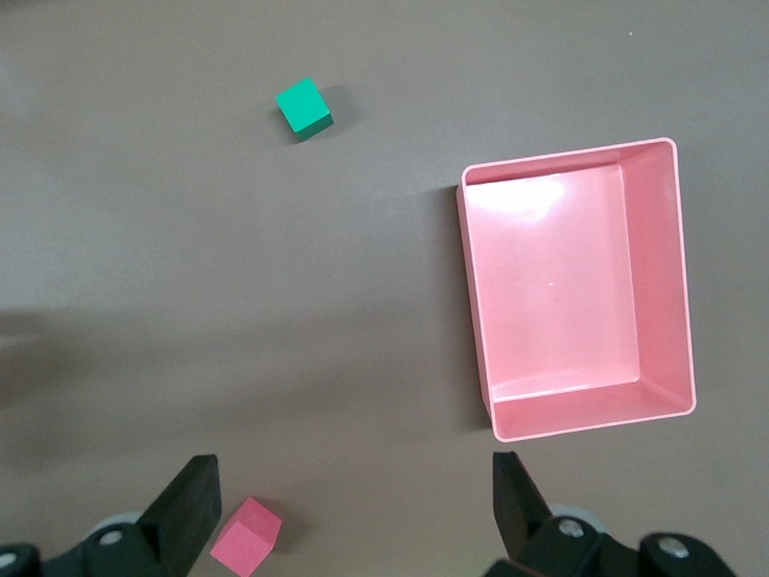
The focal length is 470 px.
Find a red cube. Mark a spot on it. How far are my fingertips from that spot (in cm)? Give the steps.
Where the fingertips would meet: at (356, 459), depth ≈ 16.4 cm
Red cube: at (245, 537), depth ≈ 59.2 cm
Ahead = object depth - fingertip depth = 59.2 - 16.4 = 42.8 cm
Right of the fingertips ≈ -17.1 cm
Down from the fingertips ≈ 25.8 cm
Straight-line distance = √(ahead² + right² + down²) = √(42.8² + (-17.1)² + 25.8²) = 52.8 cm
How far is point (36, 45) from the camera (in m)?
0.577
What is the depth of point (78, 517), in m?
0.653
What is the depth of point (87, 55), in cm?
57.9
